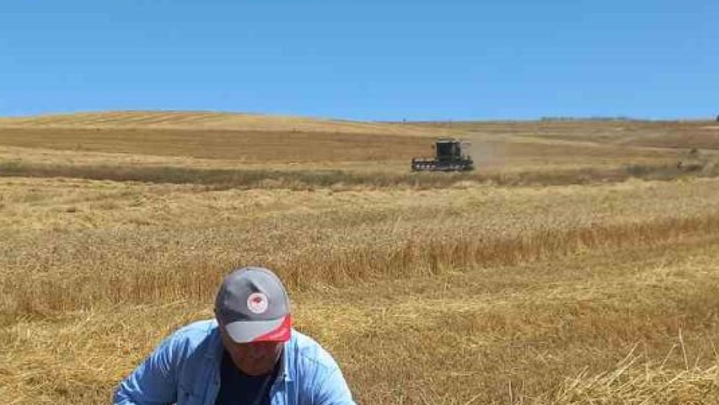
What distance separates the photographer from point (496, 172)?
5100 centimetres

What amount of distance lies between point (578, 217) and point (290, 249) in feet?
28.0

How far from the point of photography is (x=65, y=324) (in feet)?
33.6

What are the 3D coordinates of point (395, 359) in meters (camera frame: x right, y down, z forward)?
(0.33, 1.50, 9.38)

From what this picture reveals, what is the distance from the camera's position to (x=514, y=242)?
57.6 feet

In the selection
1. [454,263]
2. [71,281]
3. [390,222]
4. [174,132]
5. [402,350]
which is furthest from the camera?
[174,132]

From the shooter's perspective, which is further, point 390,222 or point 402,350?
point 390,222

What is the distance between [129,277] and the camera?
41.9 ft

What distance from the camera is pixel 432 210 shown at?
26040 mm

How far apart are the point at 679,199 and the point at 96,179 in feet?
77.7

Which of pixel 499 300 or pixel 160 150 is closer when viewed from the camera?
pixel 499 300

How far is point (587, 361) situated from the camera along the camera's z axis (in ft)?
29.9

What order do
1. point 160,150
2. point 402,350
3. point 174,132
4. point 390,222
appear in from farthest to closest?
point 174,132 → point 160,150 → point 390,222 → point 402,350

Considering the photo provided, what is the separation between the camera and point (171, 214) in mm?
23852

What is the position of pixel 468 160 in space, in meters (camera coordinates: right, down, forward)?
(5.43, -2.06, 51.49)

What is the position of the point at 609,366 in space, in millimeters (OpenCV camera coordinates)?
(2165, 1448, 8844)

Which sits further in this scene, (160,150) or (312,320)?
(160,150)

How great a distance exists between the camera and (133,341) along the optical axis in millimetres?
9742

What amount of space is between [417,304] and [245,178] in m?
31.2

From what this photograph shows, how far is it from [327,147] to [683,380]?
64.7 m

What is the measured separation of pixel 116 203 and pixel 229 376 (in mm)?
23382

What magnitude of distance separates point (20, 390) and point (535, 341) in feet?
17.3

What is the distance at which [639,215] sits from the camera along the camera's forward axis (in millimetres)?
23072
